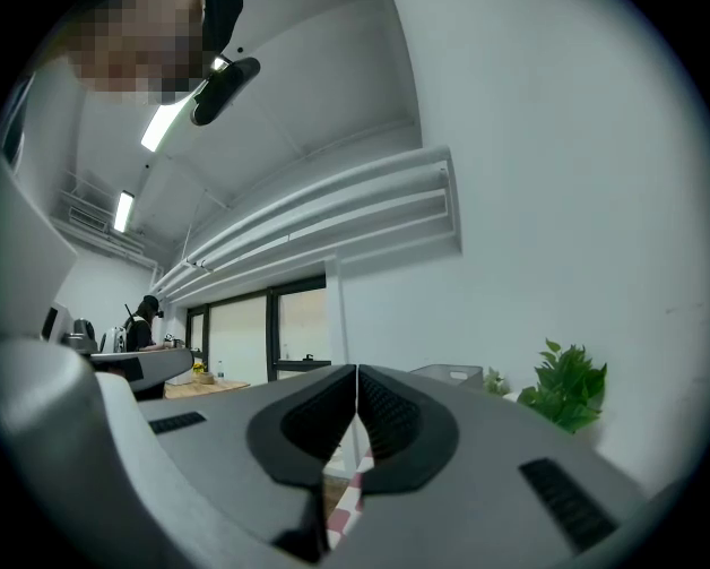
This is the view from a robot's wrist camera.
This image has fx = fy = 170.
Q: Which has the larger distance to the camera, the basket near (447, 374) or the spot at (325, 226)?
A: The spot at (325, 226) sits farther back.
